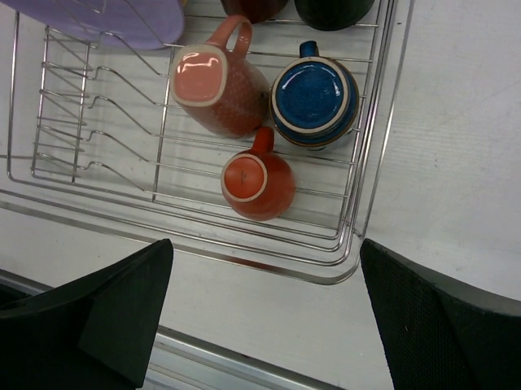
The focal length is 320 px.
Turn the picture a quarter turn clockwise: would the black cup @ (328, 15) be above or below the pink cup @ (217, 87)?
below
Panning which way, right or left, would be a mistake if you want the lavender plate @ (145, 23) centred in the shot?
right
To look directly at the lavender plate @ (145, 23), should a person facing the camera head-on turn right or left?
right
